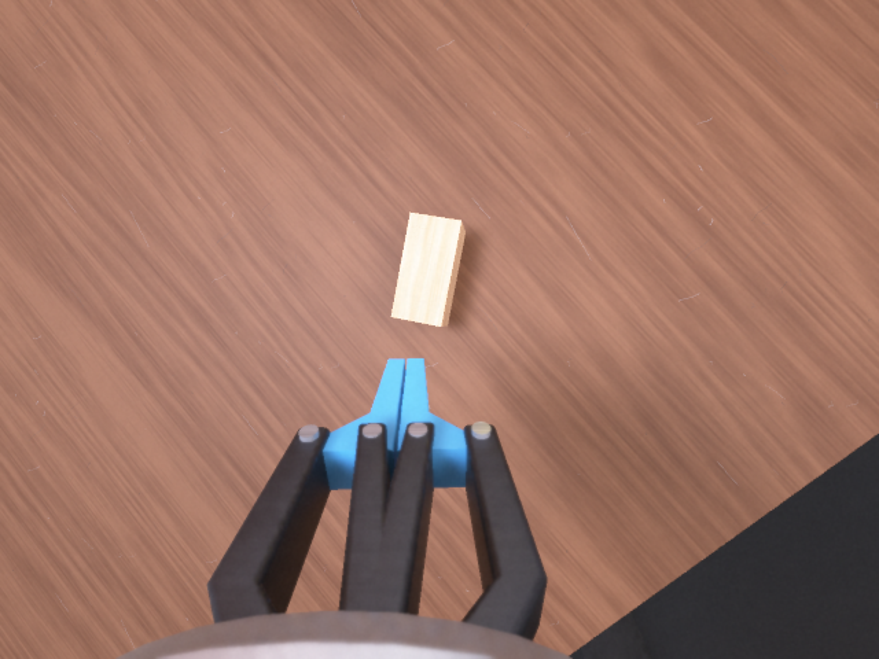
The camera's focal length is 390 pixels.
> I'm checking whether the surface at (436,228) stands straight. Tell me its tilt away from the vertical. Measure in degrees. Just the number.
90
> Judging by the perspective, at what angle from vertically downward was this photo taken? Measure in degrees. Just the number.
9
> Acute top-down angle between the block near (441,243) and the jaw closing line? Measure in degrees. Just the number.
78
